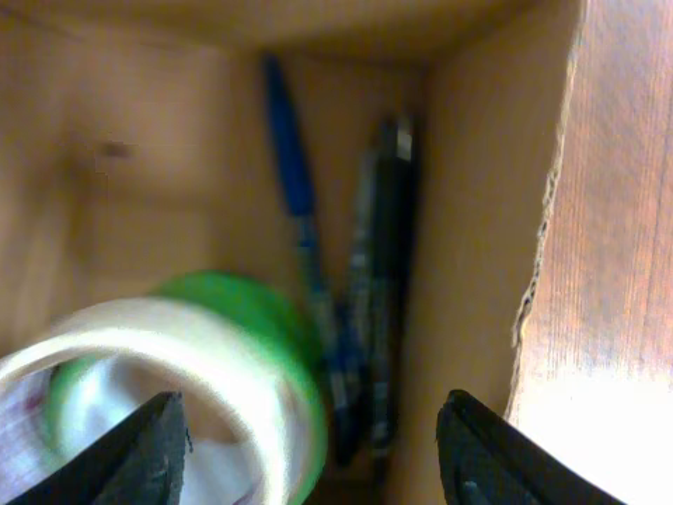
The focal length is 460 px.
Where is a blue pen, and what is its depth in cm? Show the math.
Position in the image: (281, 110)
Edge pixels: (275, 59), (354, 447)
Apparent size = sqrt((354 - 275)^2 + (447 - 59)^2) = 396 px
Physical size: about 15.9 cm
Distance from the camera = focal length * physical size / apparent size = 460 * 15.9 / 396 = 18.5 cm
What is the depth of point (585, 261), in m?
0.187
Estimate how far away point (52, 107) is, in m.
0.170
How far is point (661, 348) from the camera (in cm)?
19.8
